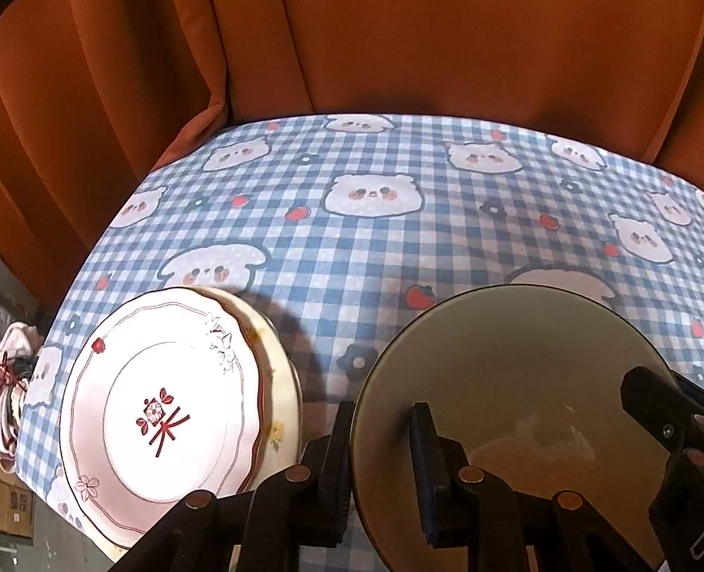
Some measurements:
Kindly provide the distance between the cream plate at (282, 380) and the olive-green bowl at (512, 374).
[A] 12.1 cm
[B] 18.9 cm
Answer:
[A]
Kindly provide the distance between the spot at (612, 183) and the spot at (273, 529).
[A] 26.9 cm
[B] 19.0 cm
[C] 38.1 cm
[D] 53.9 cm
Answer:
[D]
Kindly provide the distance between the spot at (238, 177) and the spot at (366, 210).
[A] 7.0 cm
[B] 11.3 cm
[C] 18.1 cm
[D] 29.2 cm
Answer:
[C]
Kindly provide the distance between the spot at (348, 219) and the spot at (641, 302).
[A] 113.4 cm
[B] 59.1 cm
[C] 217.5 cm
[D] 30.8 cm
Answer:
[D]
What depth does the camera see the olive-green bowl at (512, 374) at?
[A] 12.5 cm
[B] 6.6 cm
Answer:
[A]
